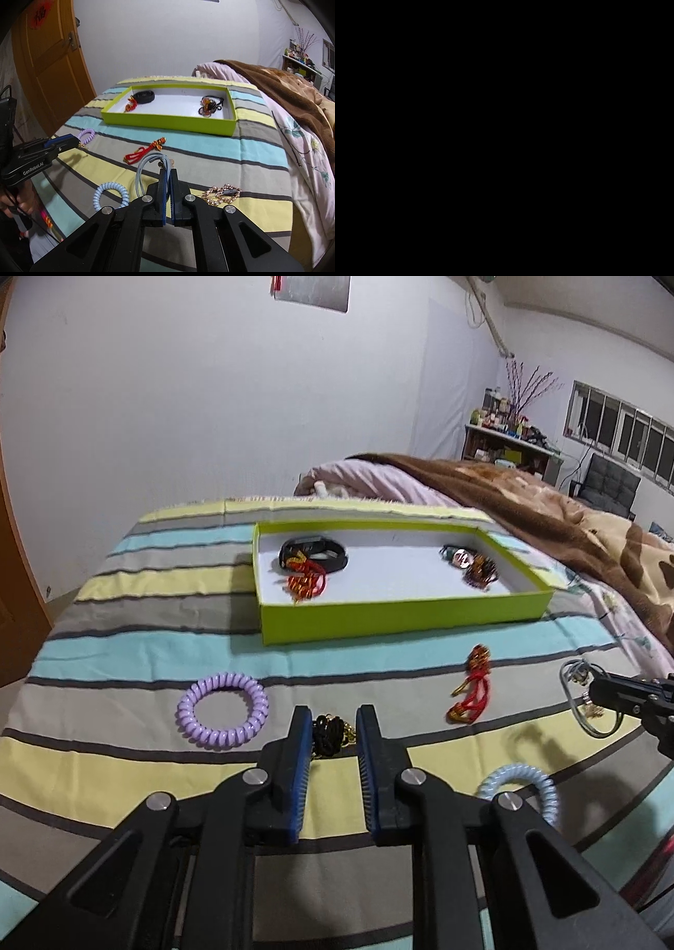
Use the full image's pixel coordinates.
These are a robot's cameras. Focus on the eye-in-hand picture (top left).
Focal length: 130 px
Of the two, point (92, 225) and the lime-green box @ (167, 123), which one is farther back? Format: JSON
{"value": "lime-green box @ (167, 123)"}
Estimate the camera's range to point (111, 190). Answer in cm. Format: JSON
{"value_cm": 16.0}
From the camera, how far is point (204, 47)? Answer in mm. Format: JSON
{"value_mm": 1080}
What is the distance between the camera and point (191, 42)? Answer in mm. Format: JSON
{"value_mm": 1035}
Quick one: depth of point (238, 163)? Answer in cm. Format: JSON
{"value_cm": 16.6}
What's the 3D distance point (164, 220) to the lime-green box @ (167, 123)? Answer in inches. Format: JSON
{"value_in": 7.1}
